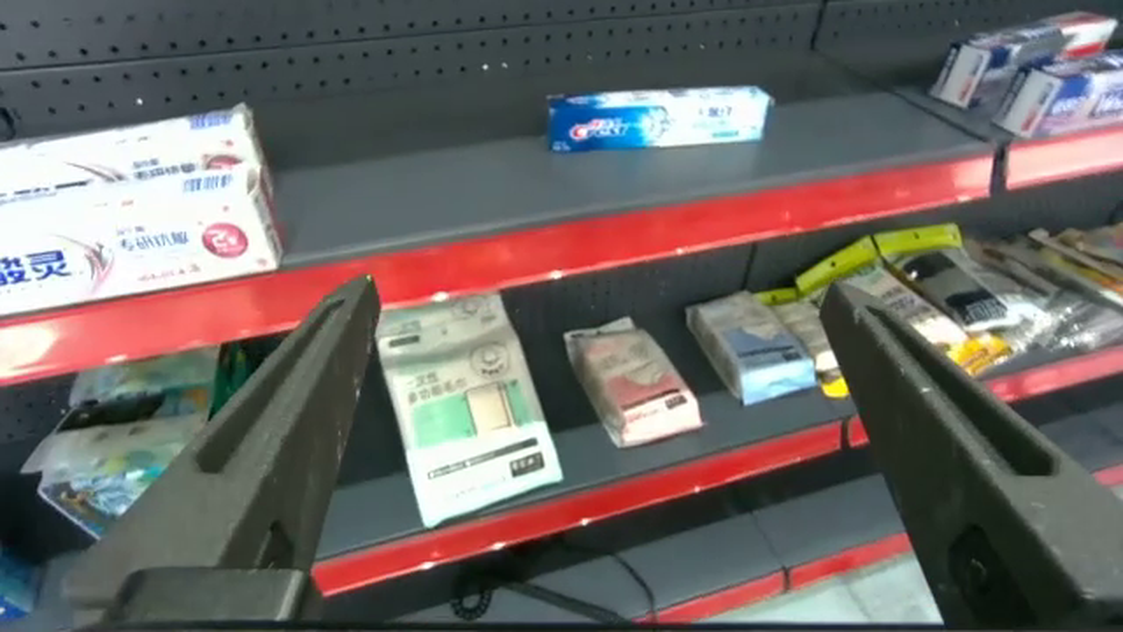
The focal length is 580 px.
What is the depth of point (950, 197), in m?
0.543
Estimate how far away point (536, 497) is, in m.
0.749
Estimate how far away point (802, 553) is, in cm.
110.6
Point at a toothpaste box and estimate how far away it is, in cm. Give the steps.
Position in the image: (692, 114)
Opposite edges: (550, 124), (768, 112)
Span in the image = √((768 - 550)² + (124 - 112)²) = 218 px
Real span ≈ 20.2 cm
Depth = focal length · real span / span in the image = 580 · 20.2 / 218 = 53.7 cm
